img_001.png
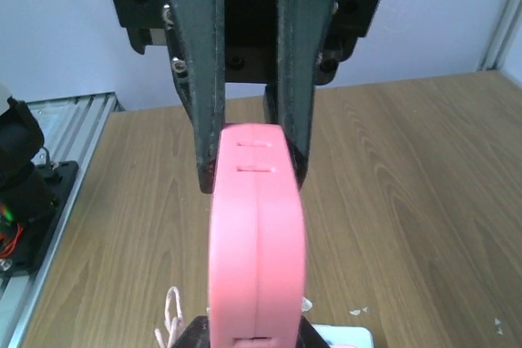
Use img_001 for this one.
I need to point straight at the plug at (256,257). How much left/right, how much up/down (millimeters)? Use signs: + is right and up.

(1, 38)

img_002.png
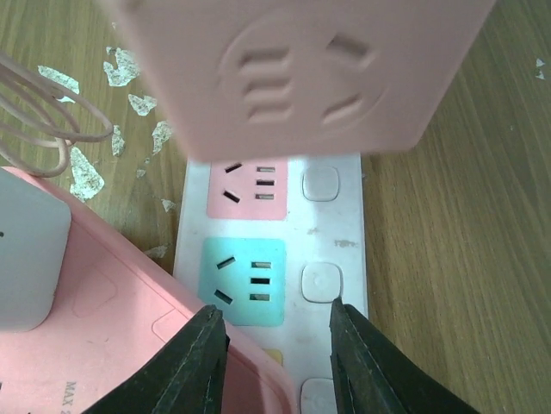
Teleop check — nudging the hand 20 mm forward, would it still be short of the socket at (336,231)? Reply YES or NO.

YES.

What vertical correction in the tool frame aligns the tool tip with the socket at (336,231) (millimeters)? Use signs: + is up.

2

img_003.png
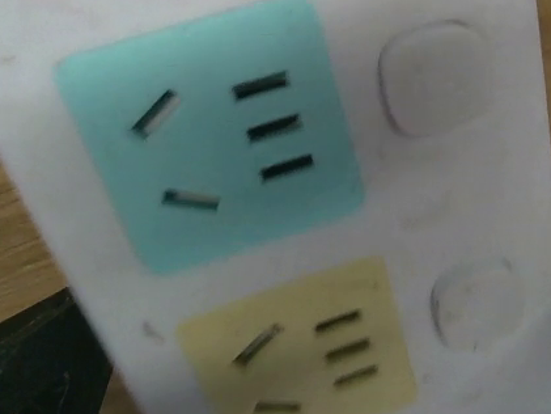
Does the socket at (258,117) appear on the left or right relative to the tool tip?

left

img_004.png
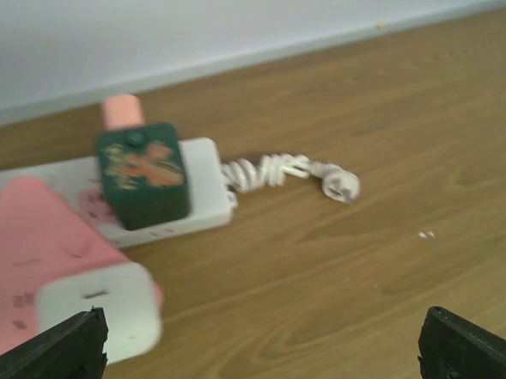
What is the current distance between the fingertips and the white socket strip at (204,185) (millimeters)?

205

